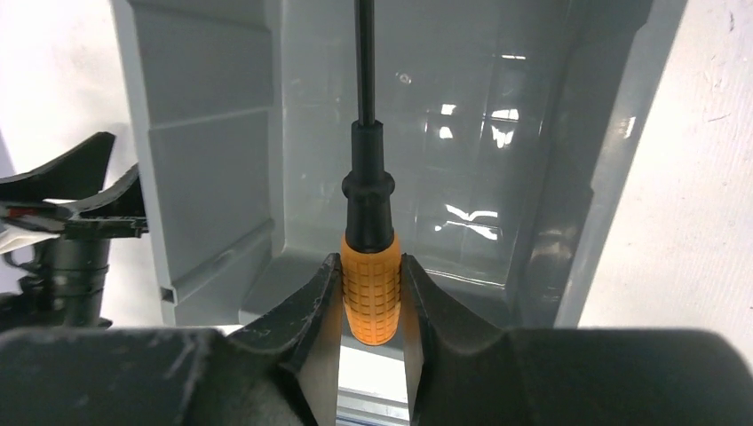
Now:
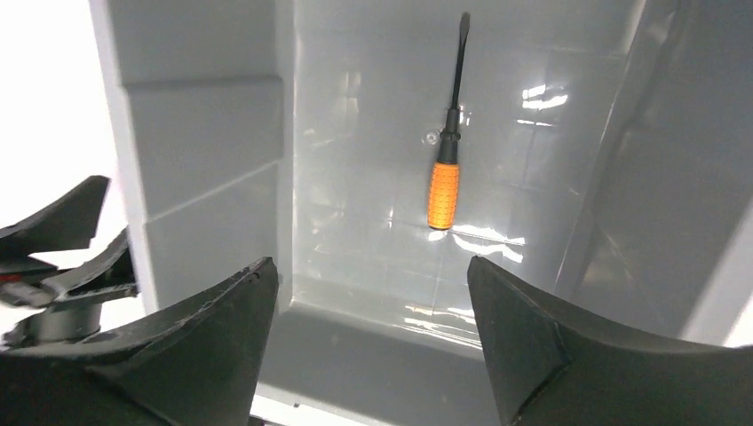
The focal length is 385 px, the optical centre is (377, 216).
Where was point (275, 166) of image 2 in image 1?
[266, 112]
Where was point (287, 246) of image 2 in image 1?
[278, 191]
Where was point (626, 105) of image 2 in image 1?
[571, 35]
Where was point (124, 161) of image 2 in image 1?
[133, 71]
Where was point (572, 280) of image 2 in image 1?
[535, 203]
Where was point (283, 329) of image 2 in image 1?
[273, 271]
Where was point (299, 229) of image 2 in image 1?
[290, 176]
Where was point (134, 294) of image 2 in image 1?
[139, 227]
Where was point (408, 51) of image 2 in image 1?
[381, 1]
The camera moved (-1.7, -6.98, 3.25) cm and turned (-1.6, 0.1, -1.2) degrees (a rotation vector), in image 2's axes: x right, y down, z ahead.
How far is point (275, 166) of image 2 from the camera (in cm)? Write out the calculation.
In image 1: (266, 112)
Lens distortion: small
With the camera's turn undone = (266, 112) rotated by (1.6, -0.1, 1.2) degrees = (267, 98)
Shift in y = 98 - 166 = -68 px
Pixels from centre = 98 - 216 = -118 px
Depth = (focal length * move down - pixels from centre * move ahead) / shift = (385 * (-6.98) - (-118) * 3.25) / (-68) = (-2687.3 - (-383.5)) / (-68) = -2303.8 / (-68) = 33.9 cm
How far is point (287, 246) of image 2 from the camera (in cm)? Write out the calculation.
In image 1: (278, 191)
Lens distortion: small
With the camera's turn undone = (278, 191) rotated by (1.6, -0.1, 1.2) degrees = (278, 178)
Shift in y = 178 - 246 = -68 px
Pixels from centre = 178 - 216 = -38 px
Depth = (focal length * move down - pixels from centre * move ahead) / shift = (385 * (-6.98) - (-38) * 3.25) / (-68) = (-2687.3 - (-123.5)) / (-68) = -2563.8 / (-68) = 37.7 cm
